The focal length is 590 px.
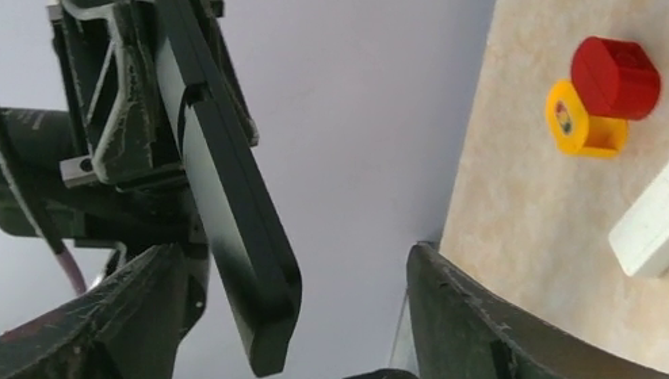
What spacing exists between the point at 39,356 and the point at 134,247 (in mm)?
262

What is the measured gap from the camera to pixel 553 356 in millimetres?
81

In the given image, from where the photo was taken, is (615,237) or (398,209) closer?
(615,237)

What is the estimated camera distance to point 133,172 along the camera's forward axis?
0.22 metres

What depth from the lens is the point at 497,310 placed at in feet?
0.33

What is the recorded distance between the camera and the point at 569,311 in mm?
461

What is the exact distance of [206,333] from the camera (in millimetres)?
779

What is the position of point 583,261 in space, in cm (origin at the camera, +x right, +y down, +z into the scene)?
(18.6, 5.4, 44.9)

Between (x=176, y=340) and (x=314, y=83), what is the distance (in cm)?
57.3

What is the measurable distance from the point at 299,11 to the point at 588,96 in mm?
352

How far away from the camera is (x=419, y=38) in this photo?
2.241ft

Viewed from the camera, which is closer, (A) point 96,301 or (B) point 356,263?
(A) point 96,301

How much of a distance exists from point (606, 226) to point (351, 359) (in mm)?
491

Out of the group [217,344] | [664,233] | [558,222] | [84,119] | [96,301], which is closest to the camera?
[96,301]

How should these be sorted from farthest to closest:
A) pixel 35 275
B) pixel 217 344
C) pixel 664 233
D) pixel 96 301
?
pixel 217 344 > pixel 35 275 > pixel 664 233 > pixel 96 301

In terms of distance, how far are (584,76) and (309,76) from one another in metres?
0.34

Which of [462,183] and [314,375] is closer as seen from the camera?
[462,183]

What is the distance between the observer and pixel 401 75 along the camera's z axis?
696 mm

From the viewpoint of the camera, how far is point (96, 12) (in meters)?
0.21

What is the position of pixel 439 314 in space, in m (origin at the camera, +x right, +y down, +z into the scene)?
(0.020, 0.023, 0.112)

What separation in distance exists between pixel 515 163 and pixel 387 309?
33.1 cm

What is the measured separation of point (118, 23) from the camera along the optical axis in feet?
0.51

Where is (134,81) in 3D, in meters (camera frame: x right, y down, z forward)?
(-0.060, -0.032, 0.172)
